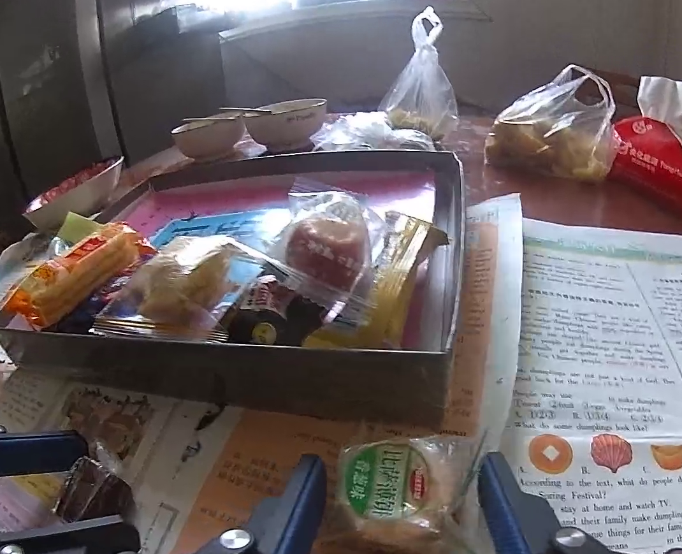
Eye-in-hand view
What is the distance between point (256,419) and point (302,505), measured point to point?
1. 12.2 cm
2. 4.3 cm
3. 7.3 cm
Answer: 3
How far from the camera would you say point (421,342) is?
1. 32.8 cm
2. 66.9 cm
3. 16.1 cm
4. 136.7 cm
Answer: 3
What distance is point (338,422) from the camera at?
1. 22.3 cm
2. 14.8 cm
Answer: 2
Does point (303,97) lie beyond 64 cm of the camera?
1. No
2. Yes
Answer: 2
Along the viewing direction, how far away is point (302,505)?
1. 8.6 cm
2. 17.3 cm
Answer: 1
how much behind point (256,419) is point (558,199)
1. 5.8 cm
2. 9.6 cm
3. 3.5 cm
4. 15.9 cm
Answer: 4
